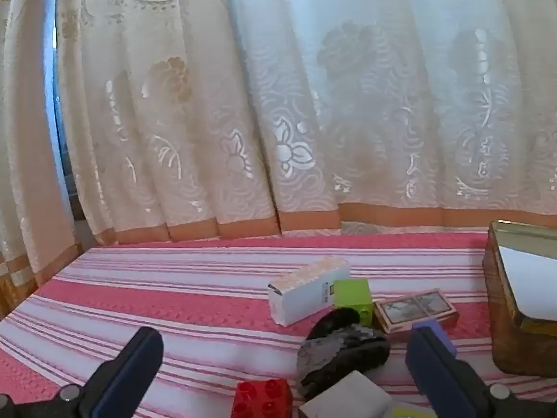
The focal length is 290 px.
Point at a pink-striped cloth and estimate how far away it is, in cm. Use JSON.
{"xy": [202, 295], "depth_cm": 32.4}
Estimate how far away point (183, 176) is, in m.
0.429
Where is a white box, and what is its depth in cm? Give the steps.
Location: (301, 293)
Edges: (270, 306), (350, 273)
Span in pixels = √((350 - 270)² + (306 - 273)²) = 87 px
Actual span ≈ 8.2 cm
Distance from the camera = focal length × actual span / span in pixels = 290 × 8.2 / 87 = 27.3 cm
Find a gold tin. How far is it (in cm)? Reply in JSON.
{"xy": [518, 334], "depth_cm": 15.2}
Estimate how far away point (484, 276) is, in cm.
28.2
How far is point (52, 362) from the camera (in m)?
0.219
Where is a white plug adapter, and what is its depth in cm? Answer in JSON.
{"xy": [355, 403], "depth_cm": 15.5}
